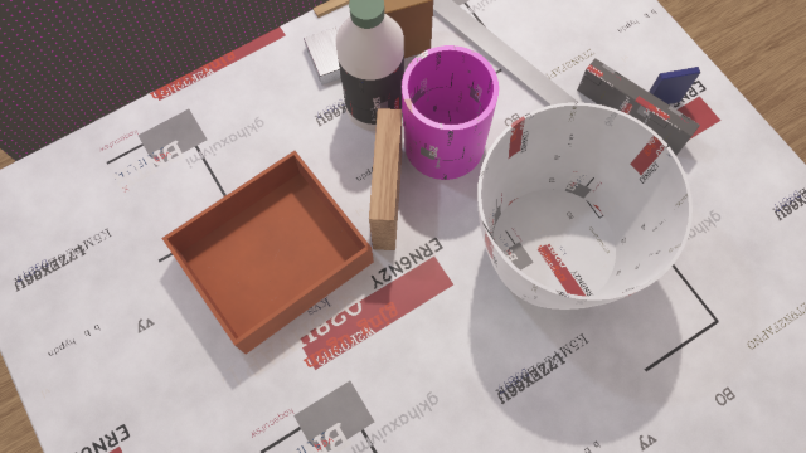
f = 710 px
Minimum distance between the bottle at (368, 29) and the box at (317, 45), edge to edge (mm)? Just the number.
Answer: 13
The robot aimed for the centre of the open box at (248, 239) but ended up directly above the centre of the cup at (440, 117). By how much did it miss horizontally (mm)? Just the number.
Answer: 211
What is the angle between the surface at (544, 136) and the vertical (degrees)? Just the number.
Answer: 9
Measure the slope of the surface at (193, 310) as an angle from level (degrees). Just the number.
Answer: 0
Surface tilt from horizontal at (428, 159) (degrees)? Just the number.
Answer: 89
